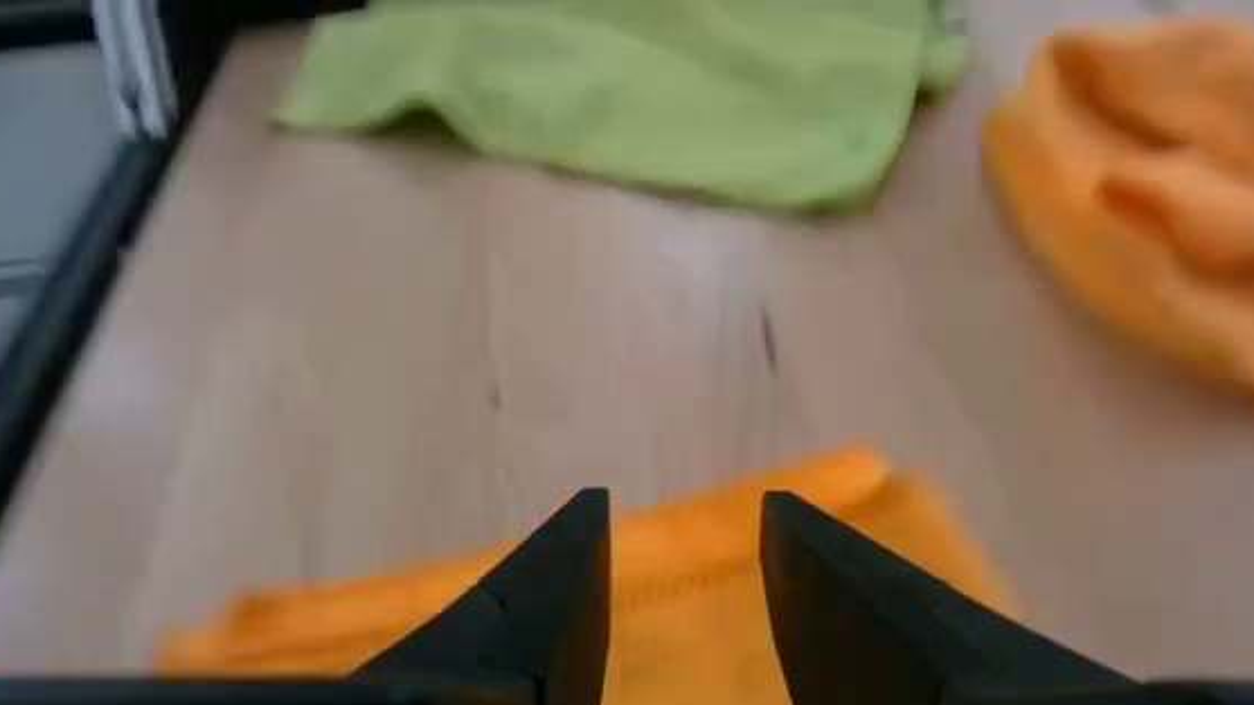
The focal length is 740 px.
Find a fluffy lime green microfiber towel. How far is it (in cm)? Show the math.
Location: (739, 100)
Edges: (280, 104), (912, 104)
Size in the image = 912 - 280 = 632 px
True size ≈ 29.1 cm
Depth = focal length * true size / size in the image = 740 * 29.1 / 632 = 34.1 cm
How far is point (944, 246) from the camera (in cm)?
26.5
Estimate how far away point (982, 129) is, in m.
0.312
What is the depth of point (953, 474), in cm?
20.2
